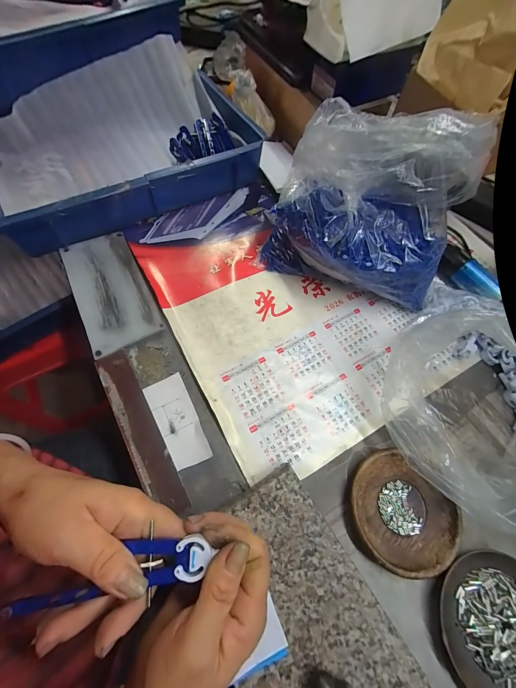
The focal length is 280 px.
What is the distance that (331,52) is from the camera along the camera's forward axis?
390 mm

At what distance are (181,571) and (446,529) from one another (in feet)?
0.887

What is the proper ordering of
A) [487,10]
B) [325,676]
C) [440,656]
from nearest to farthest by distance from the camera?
[325,676] < [440,656] < [487,10]

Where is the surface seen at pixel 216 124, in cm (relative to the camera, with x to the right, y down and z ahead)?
(-7.5, -39.6, 49.8)

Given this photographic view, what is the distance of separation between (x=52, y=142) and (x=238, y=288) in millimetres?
458

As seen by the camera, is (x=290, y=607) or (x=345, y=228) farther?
(x=345, y=228)

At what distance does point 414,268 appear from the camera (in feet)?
1.109

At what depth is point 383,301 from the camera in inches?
16.32

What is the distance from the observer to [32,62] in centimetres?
43.6

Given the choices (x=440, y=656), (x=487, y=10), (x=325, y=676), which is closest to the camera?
(x=325, y=676)

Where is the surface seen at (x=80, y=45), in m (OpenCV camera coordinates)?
(-0.287, -0.481, 0.444)

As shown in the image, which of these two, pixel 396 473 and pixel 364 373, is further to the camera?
pixel 364 373

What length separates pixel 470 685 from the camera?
23.5 centimetres

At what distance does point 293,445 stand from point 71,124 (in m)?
0.670

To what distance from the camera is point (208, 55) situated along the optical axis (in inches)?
28.99

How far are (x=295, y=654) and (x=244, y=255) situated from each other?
1.486ft

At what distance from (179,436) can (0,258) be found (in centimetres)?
62.6

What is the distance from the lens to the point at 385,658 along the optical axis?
0.230 metres

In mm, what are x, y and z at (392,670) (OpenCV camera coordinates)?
(111, 269, 227)

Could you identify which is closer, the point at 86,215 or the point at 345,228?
the point at 345,228

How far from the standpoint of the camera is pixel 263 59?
20.59 inches

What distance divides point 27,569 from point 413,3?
0.734m

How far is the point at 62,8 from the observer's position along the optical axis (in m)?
0.585
